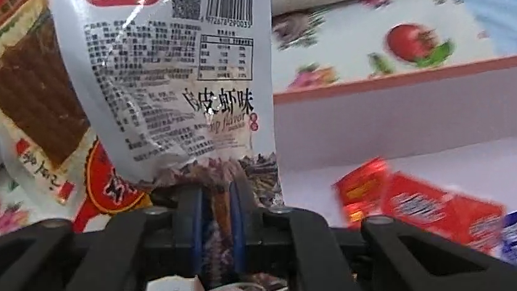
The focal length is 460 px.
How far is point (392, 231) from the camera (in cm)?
8.3
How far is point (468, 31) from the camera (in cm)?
51.5
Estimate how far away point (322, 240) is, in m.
0.083
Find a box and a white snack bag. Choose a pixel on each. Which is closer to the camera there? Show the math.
Box: pixel (511, 131), depth ≈ 39.8 cm
White snack bag: pixel (165, 28), depth ≈ 15.1 cm
Compare the depths: 15.1 < 39.8
Closer: white snack bag
